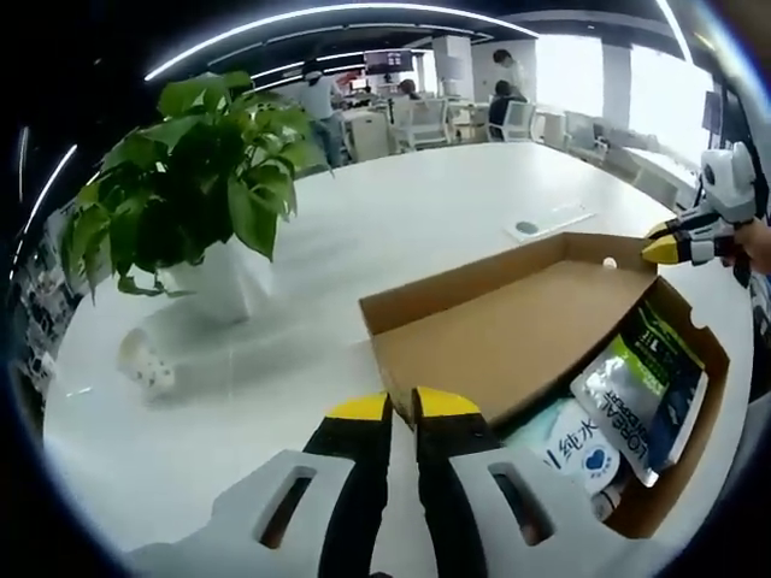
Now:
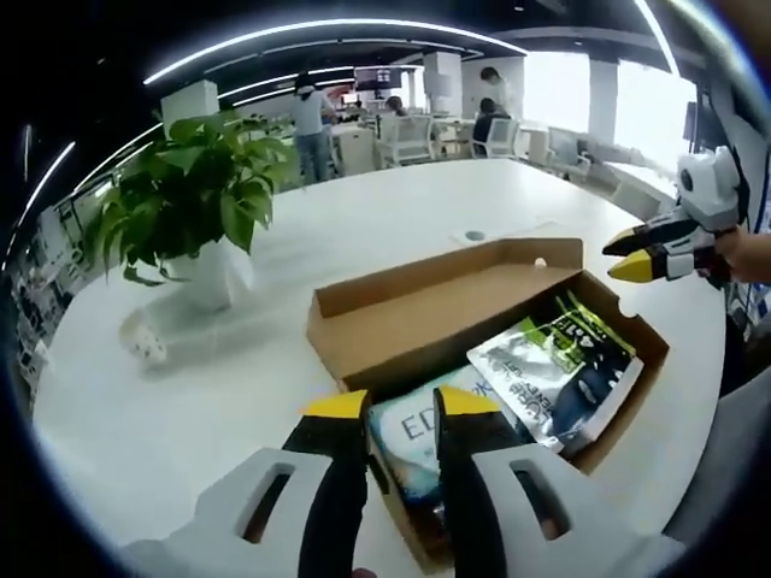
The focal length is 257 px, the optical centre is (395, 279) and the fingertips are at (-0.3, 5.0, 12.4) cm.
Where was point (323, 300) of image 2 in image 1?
[370, 312]
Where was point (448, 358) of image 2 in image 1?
[550, 391]
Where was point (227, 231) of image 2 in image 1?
[237, 229]
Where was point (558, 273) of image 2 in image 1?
[633, 278]
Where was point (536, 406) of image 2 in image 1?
[636, 439]
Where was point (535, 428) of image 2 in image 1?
[636, 461]
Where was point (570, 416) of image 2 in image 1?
[661, 442]
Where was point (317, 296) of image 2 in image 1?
[361, 307]
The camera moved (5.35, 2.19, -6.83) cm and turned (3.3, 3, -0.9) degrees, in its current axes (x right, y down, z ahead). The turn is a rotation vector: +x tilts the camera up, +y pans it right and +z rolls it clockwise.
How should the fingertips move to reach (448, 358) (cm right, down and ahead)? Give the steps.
Match in image 1: (550, 391)
Lens distortion: too large to triangulate
Estimated depth ≈ 21.1 cm
Right of the camera ≈ 4.6 cm
Down from the camera ≈ 6.8 cm
From the fingertips = (right, down, depth) − fingertips = (4.6, 6.8, 21.1) − (-0.3, 5.0, 12.4) = (4.9, 1.8, 8.7) cm
Would closing now pinch that exact spot? no
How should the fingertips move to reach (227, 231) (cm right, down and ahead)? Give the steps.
Match in image 1: (237, 229)
Lens distortion: too large to triangulate
Estimated depth ≈ 22.9 cm
Right of the camera ≈ -18.1 cm
Down from the camera ≈ -5.1 cm
From the fingertips = (right, down, depth) − fingertips = (-18.1, -5.1, 22.9) − (-0.3, 5.0, 12.4) = (-17.8, -10.1, 10.5) cm
Would closing now pinch that exact spot? no
